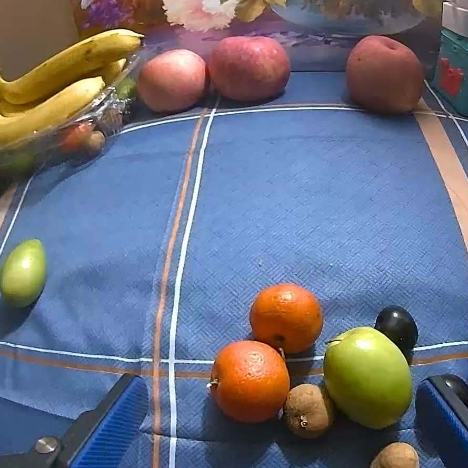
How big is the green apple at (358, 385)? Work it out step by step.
Physical size ≈ 3.8 cm
Edges: (336, 406), (399, 349)
Size in the image = √((399 − 336)² + (406 − 349)²) = 85 px
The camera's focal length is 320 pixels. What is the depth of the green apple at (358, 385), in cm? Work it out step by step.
Distance = focal length × physical size / size in the image = 320 × 3.8 / 85 = 14.3 cm
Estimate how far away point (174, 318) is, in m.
0.187
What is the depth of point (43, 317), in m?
0.190
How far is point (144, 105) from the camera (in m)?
0.295
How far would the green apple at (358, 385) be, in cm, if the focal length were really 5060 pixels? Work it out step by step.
Distance = focal length × physical size / size in the image = 5060 × 3.8 / 85 = 226.2 cm
